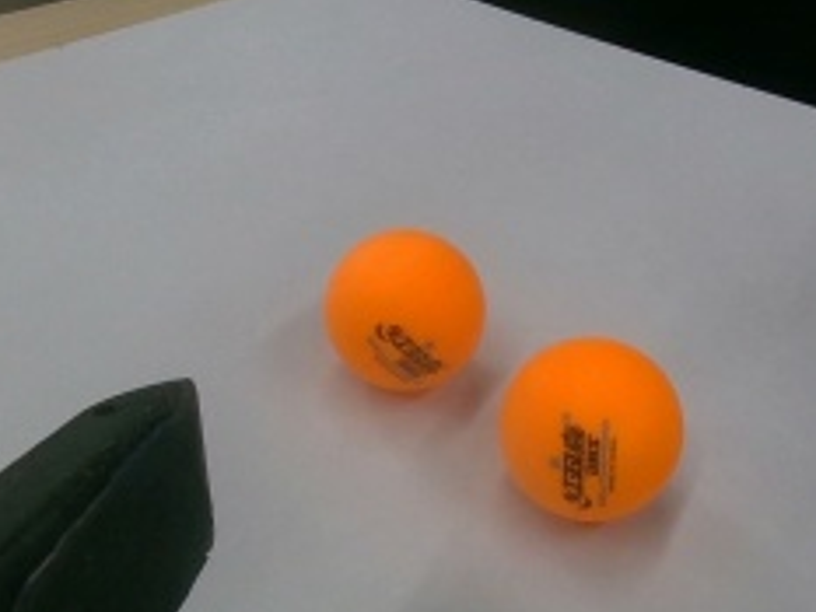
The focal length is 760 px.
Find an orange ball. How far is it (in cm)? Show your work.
Pixel: (593, 417)
Opposite edges: (502, 430), (681, 430)
Span in pixels = 681 − 502 = 179 px
Actual span ≈ 3.7 cm
Distance from the camera = focal length × actual span / span in pixels = 760 × 3.7 / 179 = 15.7 cm
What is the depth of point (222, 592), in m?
0.153
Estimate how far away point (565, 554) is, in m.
0.168
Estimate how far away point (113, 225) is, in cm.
23.9
